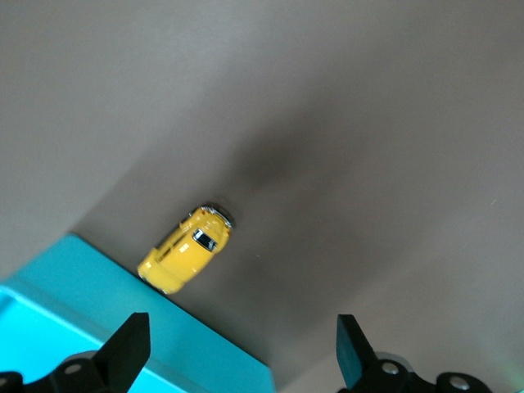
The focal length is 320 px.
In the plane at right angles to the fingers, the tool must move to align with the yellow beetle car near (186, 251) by 0.065 m to the left and 0.001 m up.
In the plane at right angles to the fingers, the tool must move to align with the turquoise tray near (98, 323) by 0.128 m to the left and 0.050 m down.
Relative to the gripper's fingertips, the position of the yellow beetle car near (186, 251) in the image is higher.
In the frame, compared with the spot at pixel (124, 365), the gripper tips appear higher.
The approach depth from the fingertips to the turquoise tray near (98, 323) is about 0.094 m.
